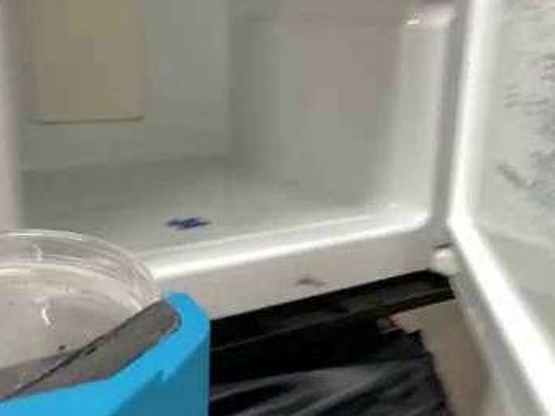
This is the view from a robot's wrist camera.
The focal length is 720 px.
A string stretched from the spot at 101,146 to the spot at 216,116 would measure 10.0 cm.
As the crow flies, the spot at 199,124 to the spot at 159,146 is 3.9 cm.
The segment joining the spot at 186,157 and the spot at 251,56 has a length of 10.2 cm.
Relative to the camera, the spot at 101,146 sits at a depth of 60.0 cm.
The camera sees the spot at 216,116 at a depth of 62.2 cm.
The spot at 199,124 appears at a camera distance of 62.0 cm.
The spot at 251,56 sits 58.7 cm from the camera.
